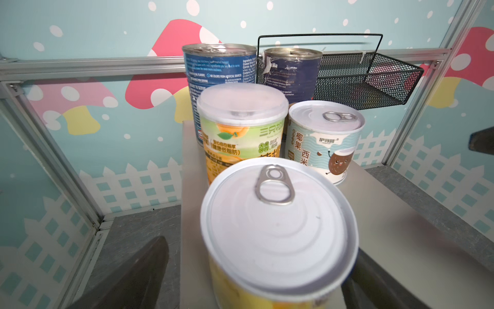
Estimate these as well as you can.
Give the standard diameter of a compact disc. 12 cm
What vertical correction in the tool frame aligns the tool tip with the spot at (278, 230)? Up 2.2 cm.
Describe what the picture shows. Several cans and a black wire mesh basket sit on a pale surface, in front of walls decorated with mushrooms and white picket fences.
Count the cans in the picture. Five cans
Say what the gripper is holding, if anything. Nothing clearly gripped; fingers open around the nearest can
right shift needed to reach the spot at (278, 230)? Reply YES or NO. YES.
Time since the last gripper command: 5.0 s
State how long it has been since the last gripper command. It has been 5.0 s since the last gripper command.
